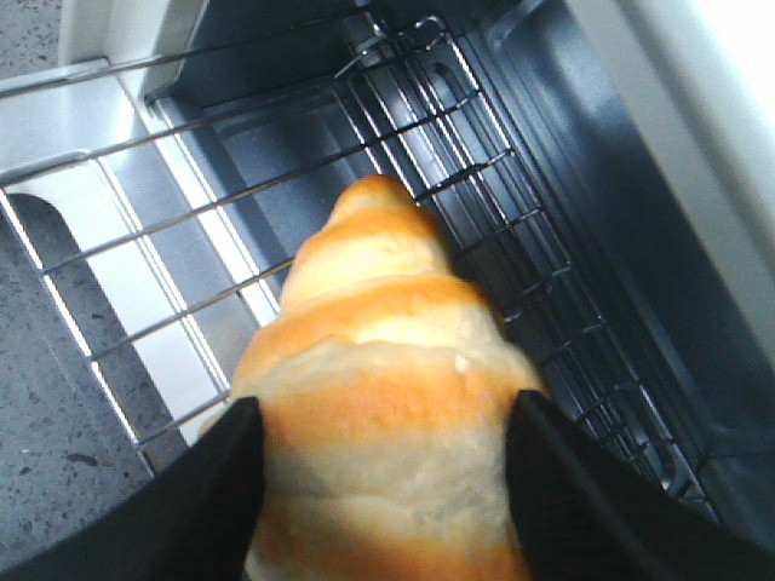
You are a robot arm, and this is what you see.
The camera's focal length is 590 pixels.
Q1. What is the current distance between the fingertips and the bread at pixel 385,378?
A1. 0.6 inches.

